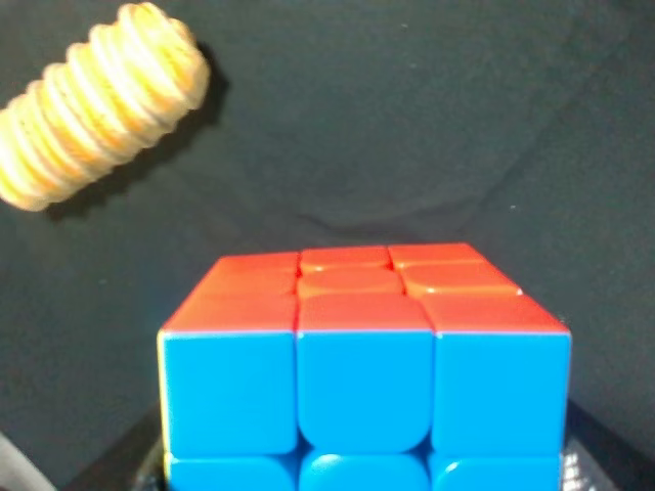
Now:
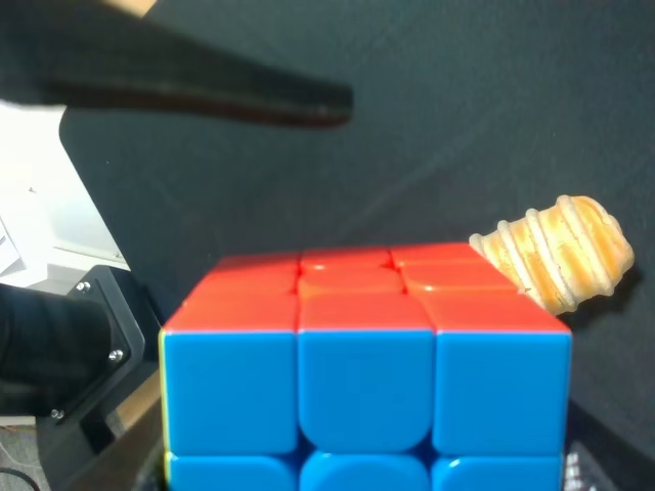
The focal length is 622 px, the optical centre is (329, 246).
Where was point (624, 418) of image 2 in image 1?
[233, 230]
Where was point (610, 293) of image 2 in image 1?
[190, 106]
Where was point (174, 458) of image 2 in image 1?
moved
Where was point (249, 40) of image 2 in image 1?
out of view
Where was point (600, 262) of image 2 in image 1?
[167, 74]
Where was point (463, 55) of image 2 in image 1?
out of view
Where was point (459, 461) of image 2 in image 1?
moved
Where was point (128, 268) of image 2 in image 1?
out of view
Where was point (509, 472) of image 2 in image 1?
moved
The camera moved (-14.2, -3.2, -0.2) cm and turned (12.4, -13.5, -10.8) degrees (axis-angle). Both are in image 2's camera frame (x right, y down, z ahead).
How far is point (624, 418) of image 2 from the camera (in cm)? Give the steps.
Match in image 1: (233, 230)
Lens distortion: small
With the camera's turn undone = (233, 230) rotated by (-12.4, 13.5, 10.8) degrees = (372, 361)
Disparity in x = 372 − 624 = -252 px
Pixels from centre = 372 − 329 = 43 px
Depth = (focal length × move right − pixels from centre × move ahead) / disparity = (622 × (-14.2) − 43 × (-0.2)) / (-252) = (-8832.4 − (-8.6)) / (-252) = -8823.8 / (-252) = 35.0 cm
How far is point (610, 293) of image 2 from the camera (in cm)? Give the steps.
Match in image 1: (190, 106)
Lens distortion: small
With the camera's turn undone = (190, 106) rotated by (-12.4, 13.5, 10.8) degrees = (355, 235)
Disparity in x = 355 − 610 = -255 px
Pixels from centre = 355 − 329 = 26 px
Depth = (focal length × move right − pixels from centre × move ahead) / disparity = (622 × (-14.2) − 26 × (-0.2)) / (-255) = (-8832.4 − (-5.2)) / (-255) = -8827.2 / (-255) = 34.6 cm
